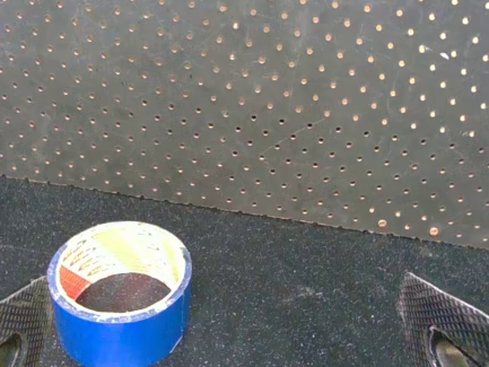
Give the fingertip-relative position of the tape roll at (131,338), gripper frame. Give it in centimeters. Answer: 5.7 cm left, 11.6 cm down and 6.8 cm forward
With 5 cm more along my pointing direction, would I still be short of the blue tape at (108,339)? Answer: yes
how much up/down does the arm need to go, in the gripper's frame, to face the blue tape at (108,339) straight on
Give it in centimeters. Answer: 11.3 cm down
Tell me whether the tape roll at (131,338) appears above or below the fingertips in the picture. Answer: below
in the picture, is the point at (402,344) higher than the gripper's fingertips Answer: no
